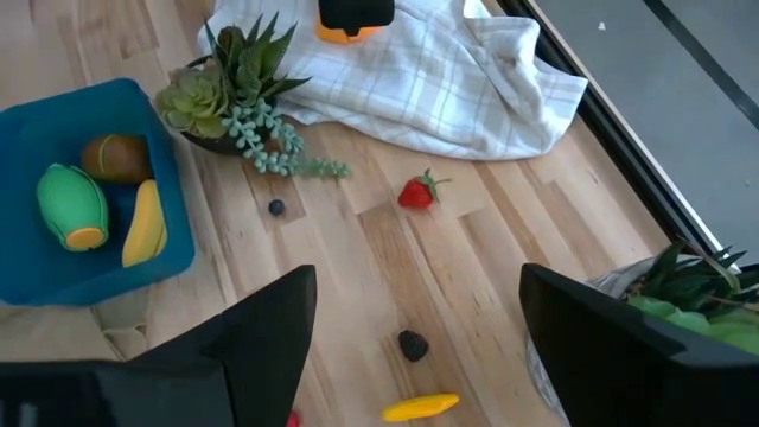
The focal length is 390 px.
Prompt: Which has fewer pixel columns between it and the image's right edge: the strawberry at [418, 196] or the yellow banana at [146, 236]?
Response: The strawberry.

Prompt: To pan the camera from the dark berry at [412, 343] toward the yellow banana, which way should it not turn, left or right?
Response: Right.

